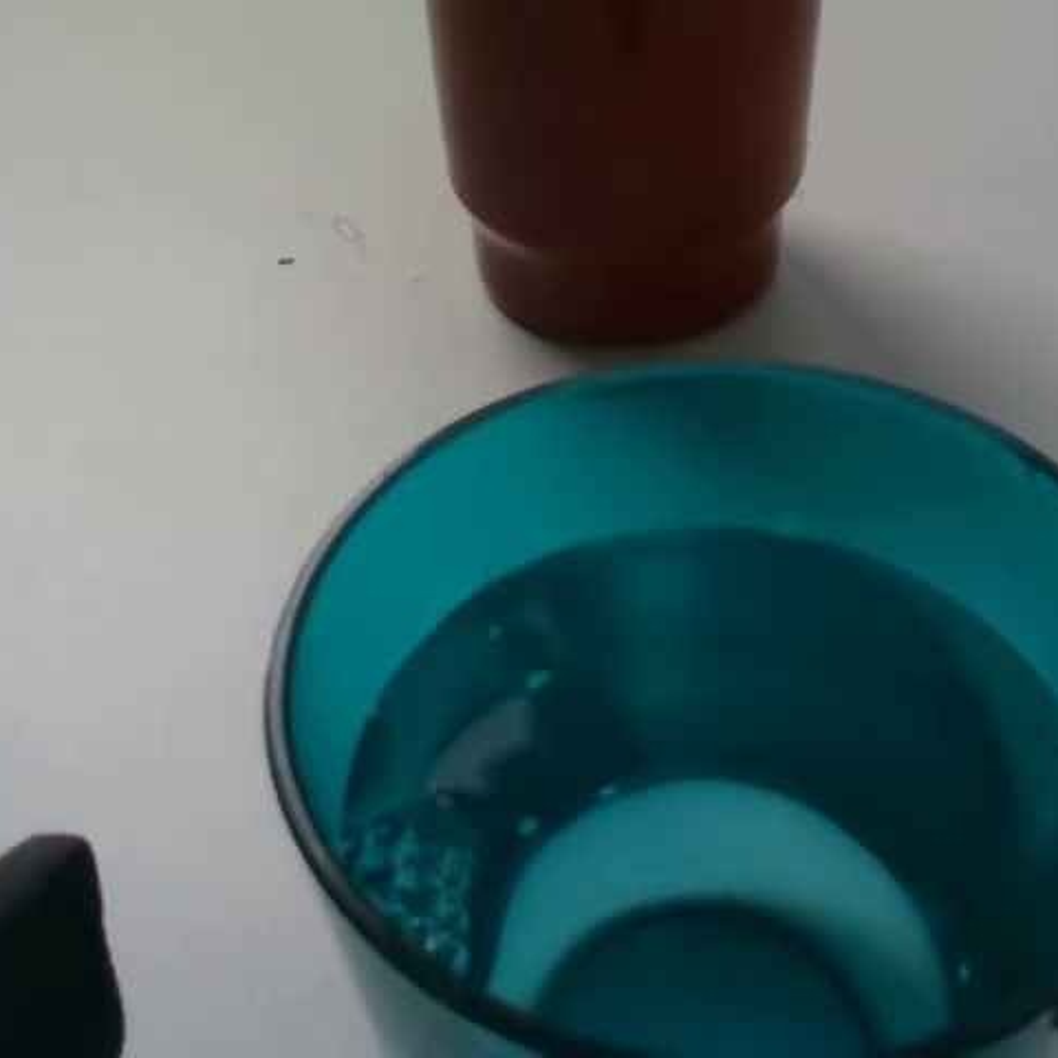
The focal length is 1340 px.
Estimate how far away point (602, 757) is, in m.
0.154
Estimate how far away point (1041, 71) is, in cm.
36.7
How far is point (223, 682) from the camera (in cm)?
22.7
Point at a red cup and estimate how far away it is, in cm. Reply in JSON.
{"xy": [629, 133], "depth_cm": 24.7}
